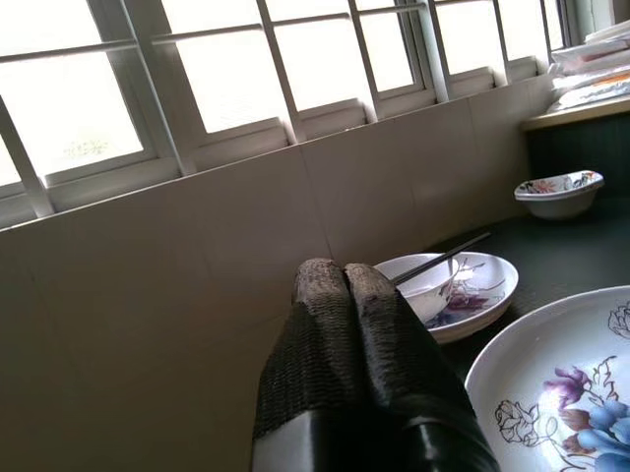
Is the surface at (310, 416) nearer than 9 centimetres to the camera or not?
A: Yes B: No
A
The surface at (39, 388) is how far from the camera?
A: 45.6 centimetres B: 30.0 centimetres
A
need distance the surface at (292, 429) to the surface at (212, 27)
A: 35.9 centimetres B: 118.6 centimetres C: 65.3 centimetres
C
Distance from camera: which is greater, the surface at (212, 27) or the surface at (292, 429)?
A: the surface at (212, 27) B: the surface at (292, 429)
A
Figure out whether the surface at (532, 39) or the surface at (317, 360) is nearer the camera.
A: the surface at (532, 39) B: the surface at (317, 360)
B
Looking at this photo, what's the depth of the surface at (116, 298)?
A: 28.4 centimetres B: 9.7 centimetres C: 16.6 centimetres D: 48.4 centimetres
D
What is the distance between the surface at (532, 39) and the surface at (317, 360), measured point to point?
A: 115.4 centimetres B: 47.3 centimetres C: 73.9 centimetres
A
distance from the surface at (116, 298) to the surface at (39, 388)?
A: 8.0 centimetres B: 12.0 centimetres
B
